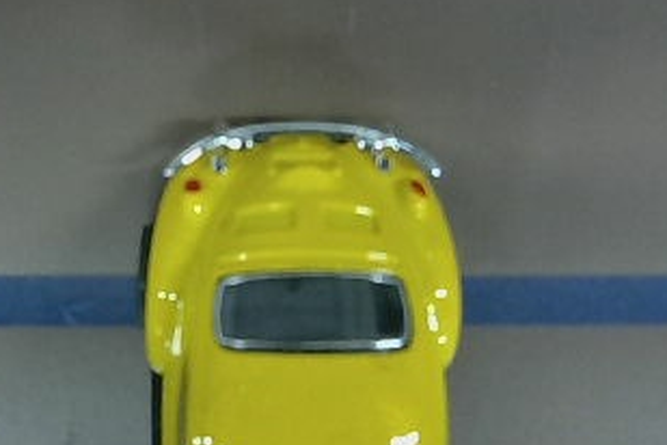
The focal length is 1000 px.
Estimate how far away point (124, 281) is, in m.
0.170
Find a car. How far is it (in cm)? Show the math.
Location: (303, 301)
Edges: (158, 416), (445, 416)
Apparent size = 445 - 158 = 287 px
Real size ~ 3.9 cm
Distance = focal length * real size / apparent size = 1000 * 3.9 / 287 = 13.6 cm
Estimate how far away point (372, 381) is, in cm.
13.0
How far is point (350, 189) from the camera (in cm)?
13.8
